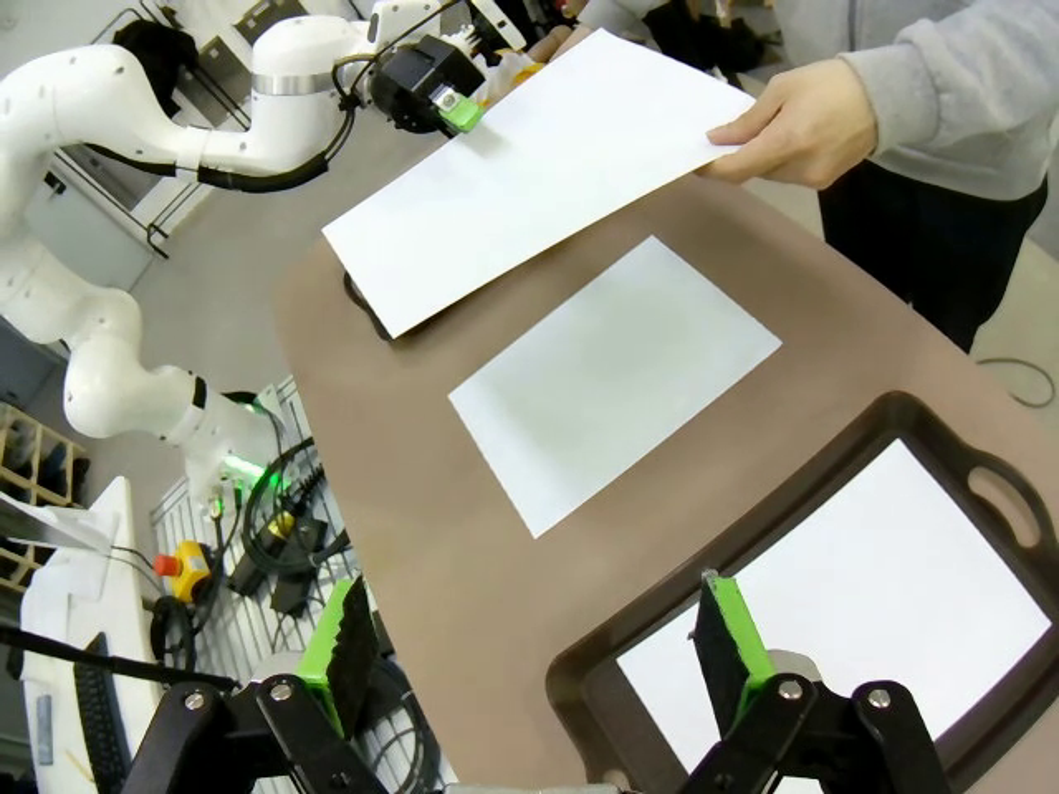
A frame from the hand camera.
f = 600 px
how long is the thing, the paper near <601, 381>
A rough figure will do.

0.29 m

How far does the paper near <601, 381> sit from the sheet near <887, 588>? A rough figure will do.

0.33 m

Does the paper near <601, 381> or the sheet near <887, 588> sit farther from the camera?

the paper

